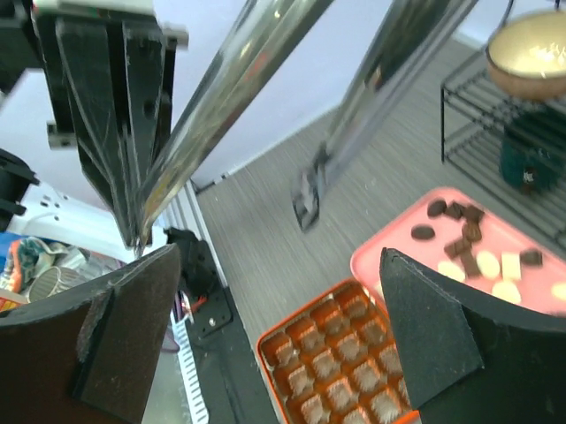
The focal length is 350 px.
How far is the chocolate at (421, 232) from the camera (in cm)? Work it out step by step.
Real size: about 3.4 cm
Edges: (411, 232), (434, 232)
Size in pixels = 434 - 411 = 23 px
Depth = focal length * real size / size in pixels = 350 * 3.4 / 23 = 51.7 cm
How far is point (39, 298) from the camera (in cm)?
60.4
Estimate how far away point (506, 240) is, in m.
0.500
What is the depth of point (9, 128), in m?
0.623
